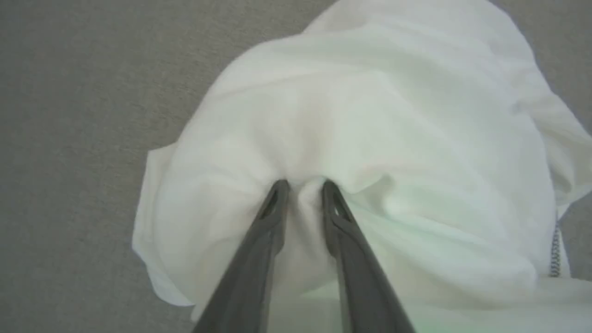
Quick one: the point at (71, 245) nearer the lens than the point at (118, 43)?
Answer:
Yes
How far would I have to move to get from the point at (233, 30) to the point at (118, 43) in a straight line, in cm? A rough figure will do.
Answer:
8 centimetres
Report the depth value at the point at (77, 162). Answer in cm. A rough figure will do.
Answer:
14 centimetres
